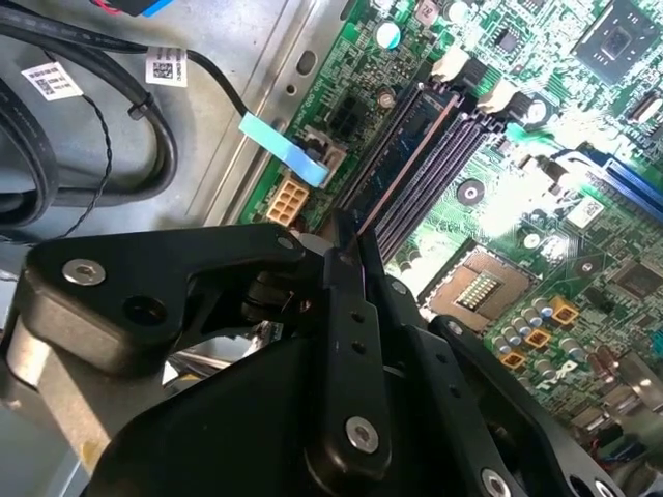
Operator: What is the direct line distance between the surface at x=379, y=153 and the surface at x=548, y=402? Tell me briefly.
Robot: 19.5 centimeters or so.
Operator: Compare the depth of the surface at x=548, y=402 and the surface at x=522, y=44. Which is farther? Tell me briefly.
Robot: That's the surface at x=548, y=402.
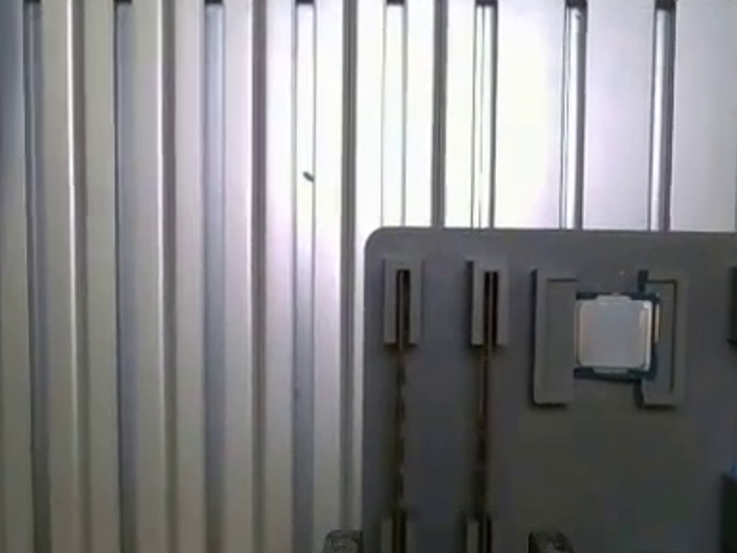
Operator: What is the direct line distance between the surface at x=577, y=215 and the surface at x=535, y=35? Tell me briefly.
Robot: 8.0 centimeters or so.
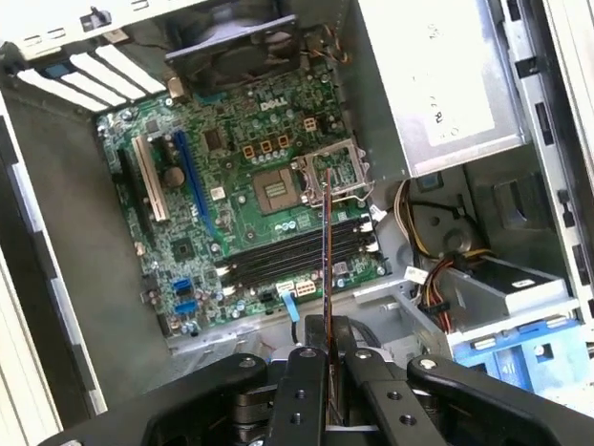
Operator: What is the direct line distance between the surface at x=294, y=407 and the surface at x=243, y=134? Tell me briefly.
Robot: 33.3 centimeters or so.
